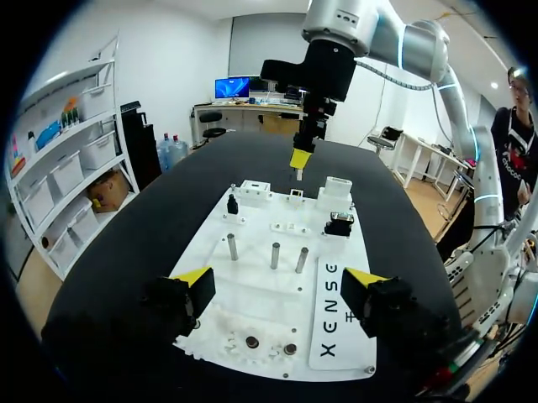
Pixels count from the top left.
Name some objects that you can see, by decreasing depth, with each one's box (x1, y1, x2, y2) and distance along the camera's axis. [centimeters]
computer monitor: [215, 77, 250, 99], 242.3 cm
black chair: [193, 112, 227, 149], 197.1 cm
brown cardboard box: [262, 115, 300, 136], 160.5 cm
black plastic part: [227, 194, 239, 215], 25.7 cm
black plastic part: [324, 213, 354, 237], 24.1 cm
metal peg: [227, 233, 239, 261], 18.9 cm
metal peg: [271, 243, 280, 270], 18.2 cm
metal peg: [295, 247, 309, 274], 17.9 cm
white assembly board: [170, 178, 377, 382], 16.1 cm

